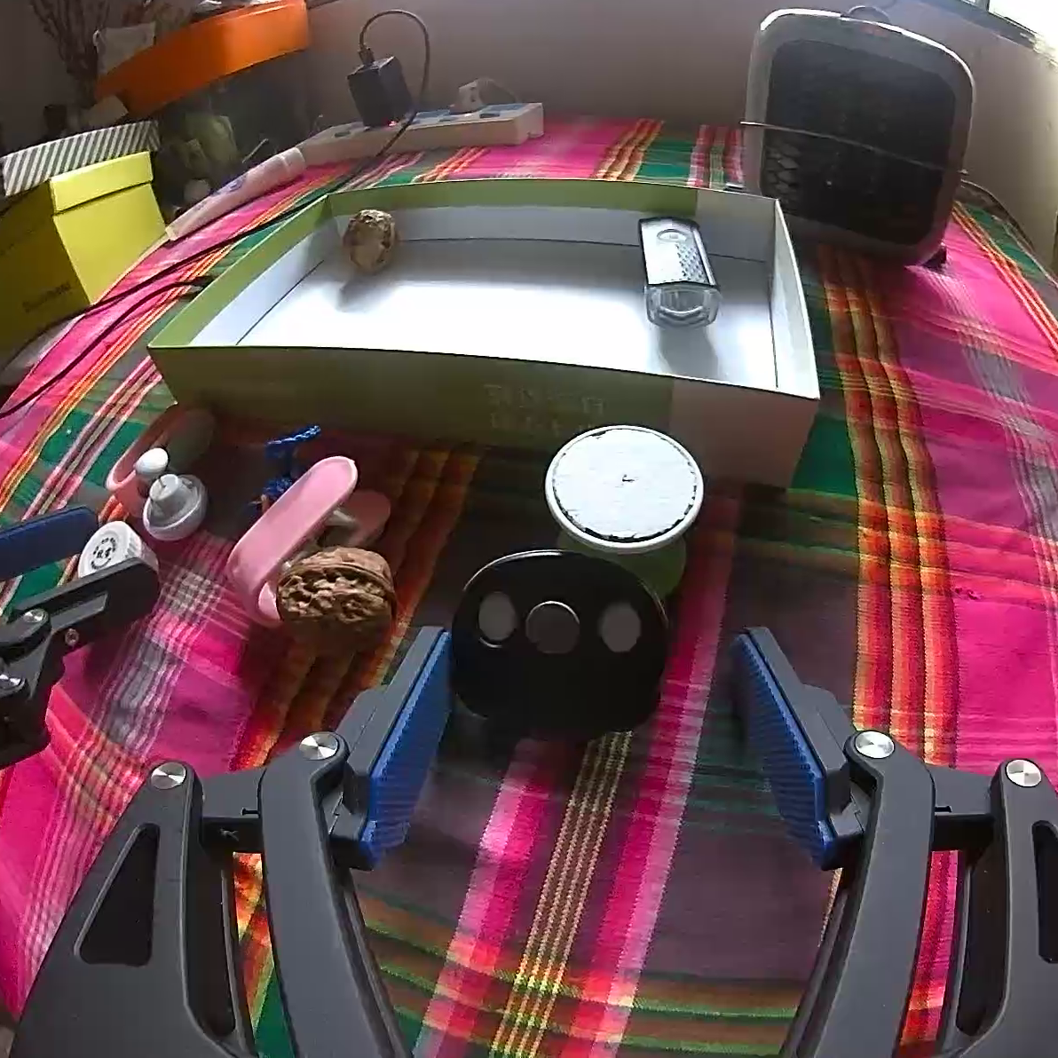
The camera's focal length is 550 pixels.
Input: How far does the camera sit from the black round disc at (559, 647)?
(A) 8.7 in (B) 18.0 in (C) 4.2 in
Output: C
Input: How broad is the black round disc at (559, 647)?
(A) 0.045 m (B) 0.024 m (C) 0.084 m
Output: A
